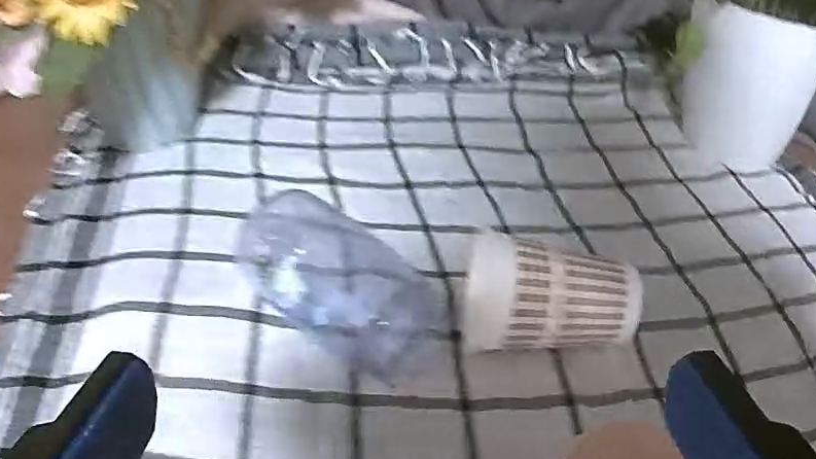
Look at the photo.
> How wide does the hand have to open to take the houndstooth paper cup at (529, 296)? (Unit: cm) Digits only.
5.6
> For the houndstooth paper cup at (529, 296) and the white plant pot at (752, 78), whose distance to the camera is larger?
white plant pot
